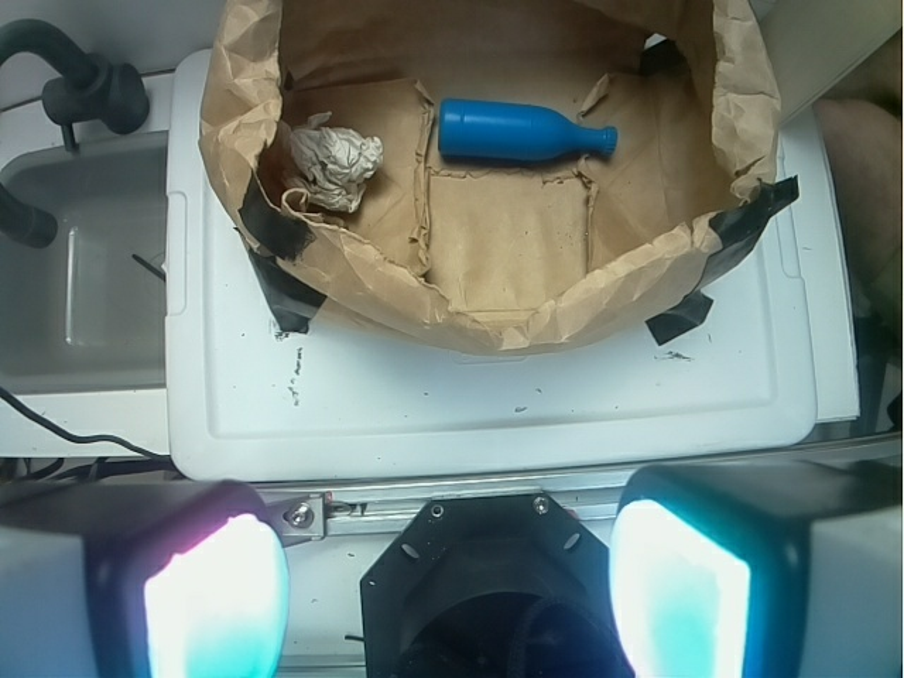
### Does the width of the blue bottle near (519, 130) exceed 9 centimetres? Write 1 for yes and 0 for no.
0

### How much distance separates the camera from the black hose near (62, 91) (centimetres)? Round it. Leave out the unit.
29

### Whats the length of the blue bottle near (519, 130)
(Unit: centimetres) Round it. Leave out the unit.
12

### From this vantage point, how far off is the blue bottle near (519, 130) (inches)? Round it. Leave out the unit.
11

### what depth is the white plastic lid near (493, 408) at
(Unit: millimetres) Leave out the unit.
303

